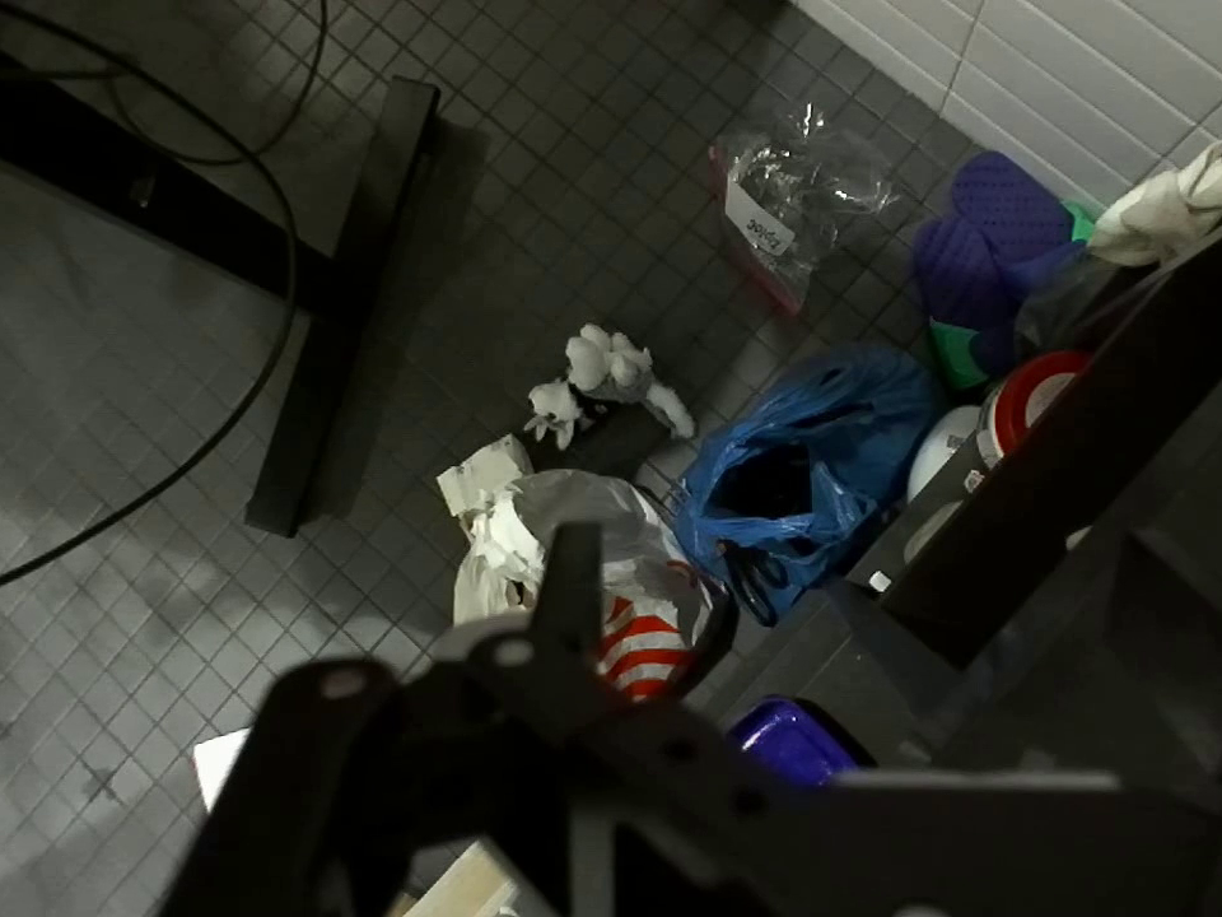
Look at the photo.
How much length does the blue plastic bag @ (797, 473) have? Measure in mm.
roughly 328mm
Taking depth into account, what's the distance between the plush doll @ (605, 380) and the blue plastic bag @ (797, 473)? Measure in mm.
roughly 273mm
